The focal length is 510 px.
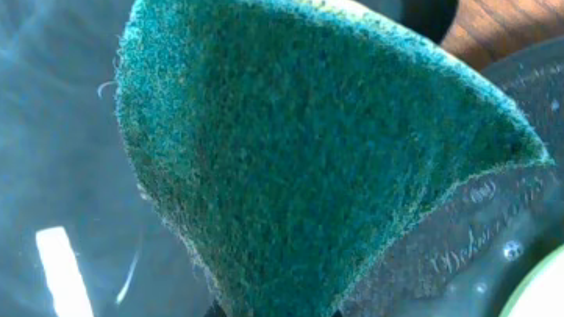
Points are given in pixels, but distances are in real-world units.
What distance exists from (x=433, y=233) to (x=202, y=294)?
12.2 cm

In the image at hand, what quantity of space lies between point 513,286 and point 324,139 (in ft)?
0.835

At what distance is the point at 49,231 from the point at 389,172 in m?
0.208

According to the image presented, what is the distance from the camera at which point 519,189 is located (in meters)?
0.272

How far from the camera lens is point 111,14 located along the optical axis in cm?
22.5

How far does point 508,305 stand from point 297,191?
256 millimetres

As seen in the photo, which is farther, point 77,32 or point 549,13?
point 549,13

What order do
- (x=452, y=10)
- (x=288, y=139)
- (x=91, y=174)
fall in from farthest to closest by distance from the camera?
(x=91, y=174) > (x=452, y=10) > (x=288, y=139)

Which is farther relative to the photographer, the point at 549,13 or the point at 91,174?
the point at 549,13

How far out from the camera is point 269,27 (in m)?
0.067

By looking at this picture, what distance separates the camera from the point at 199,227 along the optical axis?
0.071 meters

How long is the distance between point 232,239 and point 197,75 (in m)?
0.023

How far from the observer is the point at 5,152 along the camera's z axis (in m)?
0.226

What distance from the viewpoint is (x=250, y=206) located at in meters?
0.069

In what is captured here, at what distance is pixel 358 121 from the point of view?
2.72 inches

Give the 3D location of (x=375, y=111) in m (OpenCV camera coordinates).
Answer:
(0.013, -0.006, 0.070)

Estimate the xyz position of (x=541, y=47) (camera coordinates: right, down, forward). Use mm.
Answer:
(129, -55, 250)

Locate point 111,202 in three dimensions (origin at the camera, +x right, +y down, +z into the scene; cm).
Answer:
(-8.0, 2.1, 23.8)

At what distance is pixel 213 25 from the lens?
0.067 m

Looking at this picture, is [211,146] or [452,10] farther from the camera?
[452,10]

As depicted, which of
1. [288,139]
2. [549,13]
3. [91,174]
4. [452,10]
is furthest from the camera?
[549,13]

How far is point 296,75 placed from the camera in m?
0.068
